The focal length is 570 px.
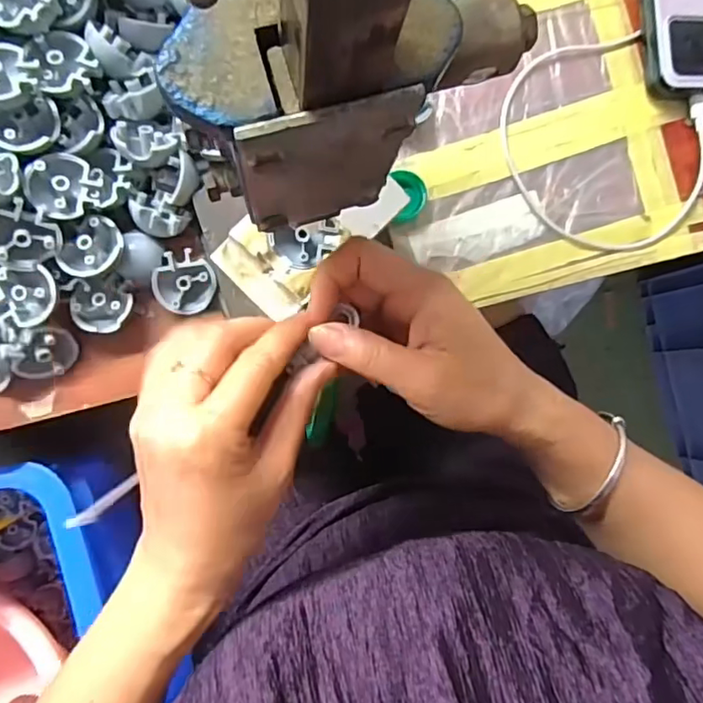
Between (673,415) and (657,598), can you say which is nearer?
(657,598)

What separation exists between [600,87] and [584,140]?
45 millimetres

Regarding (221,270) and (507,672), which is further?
(221,270)

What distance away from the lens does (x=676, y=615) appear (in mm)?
231

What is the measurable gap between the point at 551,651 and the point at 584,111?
0.356 m

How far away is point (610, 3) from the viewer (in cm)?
41.8

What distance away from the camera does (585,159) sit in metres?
0.409

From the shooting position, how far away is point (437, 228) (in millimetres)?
391

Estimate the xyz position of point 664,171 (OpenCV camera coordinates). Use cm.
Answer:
(23.1, -13.3, 41.3)

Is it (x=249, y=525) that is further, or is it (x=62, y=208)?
(x=62, y=208)

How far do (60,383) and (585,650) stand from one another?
32.4 cm

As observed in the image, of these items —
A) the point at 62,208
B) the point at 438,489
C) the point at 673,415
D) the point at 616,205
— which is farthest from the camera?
the point at 673,415

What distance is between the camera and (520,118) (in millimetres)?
400

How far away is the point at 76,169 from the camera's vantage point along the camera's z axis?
0.327 metres

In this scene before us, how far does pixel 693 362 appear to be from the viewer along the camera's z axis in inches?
41.38

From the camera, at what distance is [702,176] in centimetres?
41.2

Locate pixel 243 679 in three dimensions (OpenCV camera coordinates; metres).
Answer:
(-0.046, 0.139, 0.242)

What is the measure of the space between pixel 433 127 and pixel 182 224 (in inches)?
7.26

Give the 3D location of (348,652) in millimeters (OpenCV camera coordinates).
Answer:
(-1, 133, 250)

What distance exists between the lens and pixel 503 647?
22.3cm

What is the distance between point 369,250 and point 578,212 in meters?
0.219

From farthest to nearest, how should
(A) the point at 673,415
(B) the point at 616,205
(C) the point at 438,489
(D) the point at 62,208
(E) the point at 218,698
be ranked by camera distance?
(A) the point at 673,415
(C) the point at 438,489
(B) the point at 616,205
(D) the point at 62,208
(E) the point at 218,698

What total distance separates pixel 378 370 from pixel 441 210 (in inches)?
7.08
